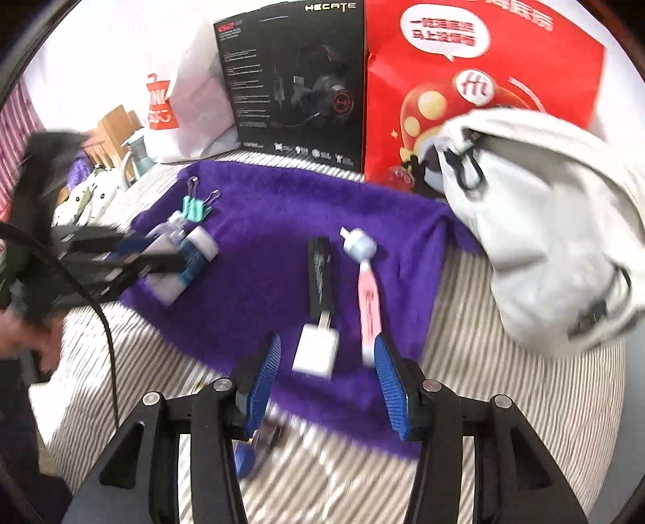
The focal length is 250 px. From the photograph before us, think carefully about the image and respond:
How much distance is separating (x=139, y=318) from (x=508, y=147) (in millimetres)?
361

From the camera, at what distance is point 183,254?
17.0 centimetres

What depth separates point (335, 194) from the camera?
0.821 feet

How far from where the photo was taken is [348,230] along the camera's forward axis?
243 mm

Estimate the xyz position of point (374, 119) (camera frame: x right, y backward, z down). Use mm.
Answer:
(50, -223, -163)

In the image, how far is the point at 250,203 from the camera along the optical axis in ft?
0.911

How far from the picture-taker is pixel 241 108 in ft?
0.946

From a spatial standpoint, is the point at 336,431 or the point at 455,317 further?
the point at 455,317

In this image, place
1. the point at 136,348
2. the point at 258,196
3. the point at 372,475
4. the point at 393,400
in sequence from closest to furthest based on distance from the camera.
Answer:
the point at 393,400 < the point at 372,475 < the point at 136,348 < the point at 258,196

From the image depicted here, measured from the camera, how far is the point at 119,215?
0.318 m

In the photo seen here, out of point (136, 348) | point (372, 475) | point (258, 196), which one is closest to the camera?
point (372, 475)

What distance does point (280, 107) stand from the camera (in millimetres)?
267

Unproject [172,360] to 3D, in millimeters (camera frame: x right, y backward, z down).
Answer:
(-142, -184, 79)

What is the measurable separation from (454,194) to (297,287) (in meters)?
0.152

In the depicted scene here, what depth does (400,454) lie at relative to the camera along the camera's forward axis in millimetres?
134

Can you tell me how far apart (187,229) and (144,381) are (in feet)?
0.580

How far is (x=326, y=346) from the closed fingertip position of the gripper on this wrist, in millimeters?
31

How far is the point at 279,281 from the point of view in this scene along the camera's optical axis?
0.218 meters

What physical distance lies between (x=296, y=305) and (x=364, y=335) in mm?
63

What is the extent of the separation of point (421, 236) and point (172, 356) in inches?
9.97

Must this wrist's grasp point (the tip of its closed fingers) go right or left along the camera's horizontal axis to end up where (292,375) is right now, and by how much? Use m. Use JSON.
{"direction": "left", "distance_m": 0.027}

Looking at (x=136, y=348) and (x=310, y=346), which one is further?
(x=136, y=348)

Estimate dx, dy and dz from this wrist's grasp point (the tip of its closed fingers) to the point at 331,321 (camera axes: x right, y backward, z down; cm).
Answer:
(0.2, -5.5, -0.1)

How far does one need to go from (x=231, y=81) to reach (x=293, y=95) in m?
0.107

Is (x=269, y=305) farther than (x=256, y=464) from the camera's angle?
Yes

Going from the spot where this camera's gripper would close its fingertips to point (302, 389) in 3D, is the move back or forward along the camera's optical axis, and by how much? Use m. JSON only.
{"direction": "forward", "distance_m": 0.037}

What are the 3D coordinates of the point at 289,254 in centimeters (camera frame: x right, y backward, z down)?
(-3.6, -23.4, -1.8)
